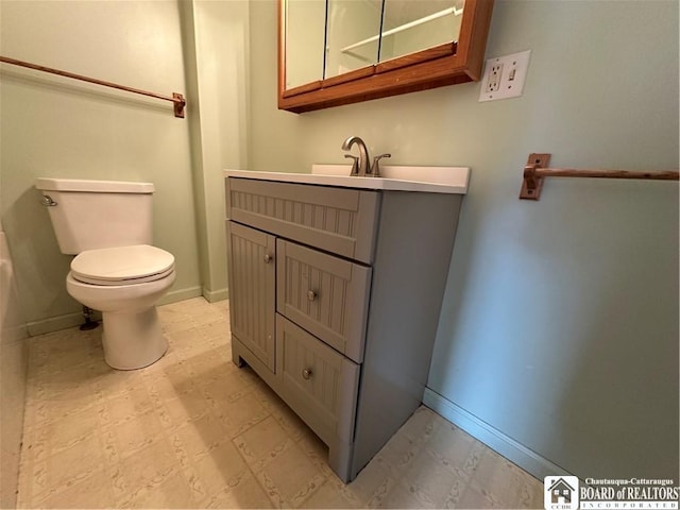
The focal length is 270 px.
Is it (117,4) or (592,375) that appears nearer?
(592,375)

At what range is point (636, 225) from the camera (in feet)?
2.07

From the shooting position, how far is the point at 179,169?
1.63 meters

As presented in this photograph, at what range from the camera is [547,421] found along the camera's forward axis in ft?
2.68

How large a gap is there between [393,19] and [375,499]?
159 cm

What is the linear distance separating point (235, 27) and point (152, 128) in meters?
0.73

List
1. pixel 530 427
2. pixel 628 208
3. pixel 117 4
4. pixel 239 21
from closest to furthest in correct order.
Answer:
pixel 628 208 → pixel 530 427 → pixel 117 4 → pixel 239 21

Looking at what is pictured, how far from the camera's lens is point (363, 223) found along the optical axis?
60 centimetres

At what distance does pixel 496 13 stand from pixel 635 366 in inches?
39.3

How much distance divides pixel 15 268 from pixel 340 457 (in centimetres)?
167

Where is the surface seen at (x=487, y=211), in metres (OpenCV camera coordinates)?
(0.46, -0.14, 0.85)

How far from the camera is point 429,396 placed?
1089 mm

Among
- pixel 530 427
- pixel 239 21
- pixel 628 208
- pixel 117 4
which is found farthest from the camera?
pixel 239 21

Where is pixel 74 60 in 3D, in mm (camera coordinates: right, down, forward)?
(-1202, -884, 1229)

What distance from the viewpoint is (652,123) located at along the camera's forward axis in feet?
1.95

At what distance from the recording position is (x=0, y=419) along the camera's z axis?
0.69 metres

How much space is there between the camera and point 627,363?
0.68m

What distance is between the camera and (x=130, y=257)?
1.20 metres

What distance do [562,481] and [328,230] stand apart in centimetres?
102

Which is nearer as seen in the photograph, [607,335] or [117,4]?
[607,335]

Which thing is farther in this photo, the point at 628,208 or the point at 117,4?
the point at 117,4

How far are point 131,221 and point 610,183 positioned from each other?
1.86m

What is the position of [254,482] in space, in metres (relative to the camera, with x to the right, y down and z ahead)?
(-0.25, 0.66, 0.78)
